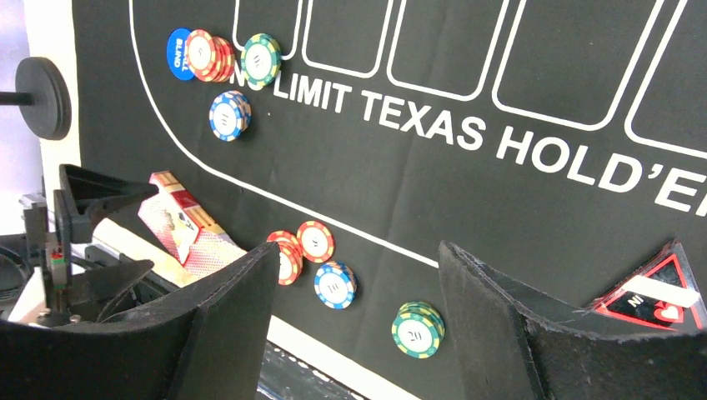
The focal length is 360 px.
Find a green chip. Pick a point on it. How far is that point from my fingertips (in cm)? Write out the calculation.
Where the fingertips would meet: at (355, 269), depth ≈ 14.8 cm
Green chip: at (261, 60), depth ≈ 30.5 cm
Ahead = object depth - fingertip depth = 30.5 - 14.8 = 15.7 cm
Right of the fingertips ≈ -8.2 cm
Down from the fingertips ≈ -14.8 cm
Straight-line distance = √(ahead² + right² + down²) = √(15.7² + (-8.2)² + (-14.8)²) = 23.1 cm
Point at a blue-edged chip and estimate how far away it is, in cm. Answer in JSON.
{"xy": [229, 115], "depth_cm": 32.9}
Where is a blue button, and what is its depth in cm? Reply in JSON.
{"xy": [178, 50], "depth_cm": 35.9}
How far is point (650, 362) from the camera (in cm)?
4.5
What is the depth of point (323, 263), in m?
0.331
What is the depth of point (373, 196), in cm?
29.9
